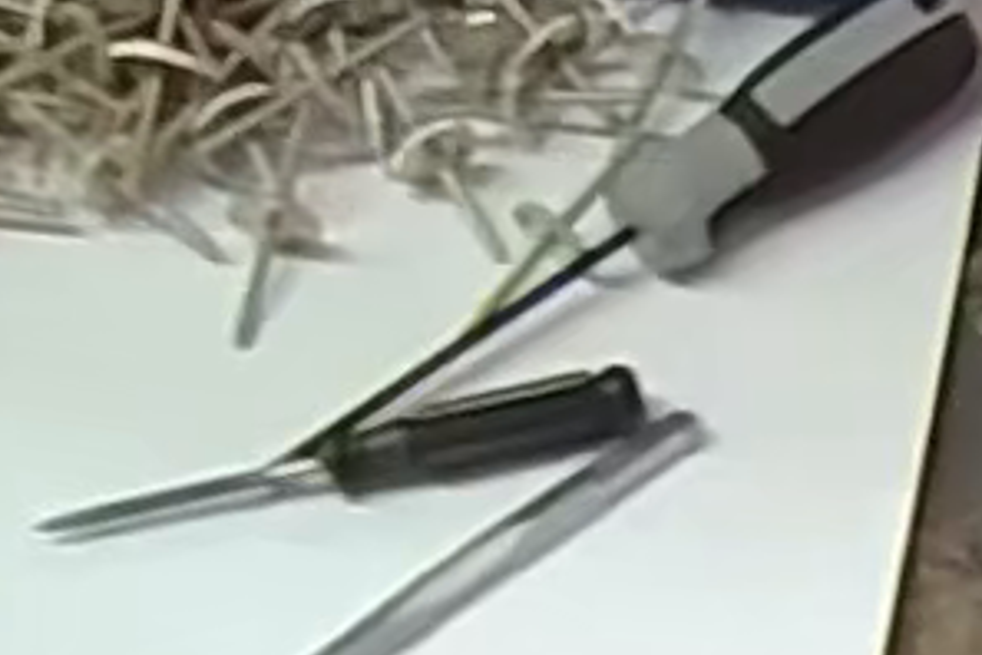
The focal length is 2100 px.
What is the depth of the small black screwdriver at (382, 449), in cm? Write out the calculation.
Opposite edges: (55, 541), (644, 395)
Physical size parallel to the image plane ~ 9.5 cm
Size in pixels = sqrt((644 - 55)**2 + (541 - 395)**2) = 607 px
Distance = focal length * physical size / size in pixels = 2100 * 9.5 / 607 = 32.9 cm
